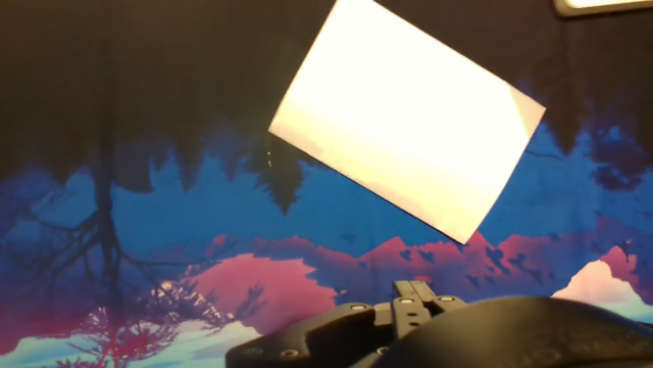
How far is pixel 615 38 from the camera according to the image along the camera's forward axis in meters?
0.47

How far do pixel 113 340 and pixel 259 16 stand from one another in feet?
1.04

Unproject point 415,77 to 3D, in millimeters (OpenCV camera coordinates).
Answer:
(77, -101, 431)

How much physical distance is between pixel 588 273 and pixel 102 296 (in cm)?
44.9

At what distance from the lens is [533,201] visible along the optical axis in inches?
17.63

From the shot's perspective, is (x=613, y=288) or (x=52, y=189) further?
(x=613, y=288)

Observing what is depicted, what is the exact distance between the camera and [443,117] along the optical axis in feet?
1.42

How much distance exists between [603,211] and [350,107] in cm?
26.8

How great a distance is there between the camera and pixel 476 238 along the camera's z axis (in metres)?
0.44

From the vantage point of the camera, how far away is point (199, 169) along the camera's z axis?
0.42 m

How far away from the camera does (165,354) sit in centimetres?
40.4

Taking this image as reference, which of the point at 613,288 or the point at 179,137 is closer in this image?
the point at 179,137

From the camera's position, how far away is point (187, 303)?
409mm

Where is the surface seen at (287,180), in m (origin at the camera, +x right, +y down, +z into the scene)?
(-0.042, -0.005, 0.425)

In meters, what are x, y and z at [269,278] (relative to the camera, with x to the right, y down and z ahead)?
(-0.057, 0.084, 0.417)

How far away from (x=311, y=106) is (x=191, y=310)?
0.21 m

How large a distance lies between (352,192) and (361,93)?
0.09 m

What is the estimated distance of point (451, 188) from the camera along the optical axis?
1.437 ft

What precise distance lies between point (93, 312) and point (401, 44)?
365 millimetres

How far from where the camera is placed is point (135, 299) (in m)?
0.41
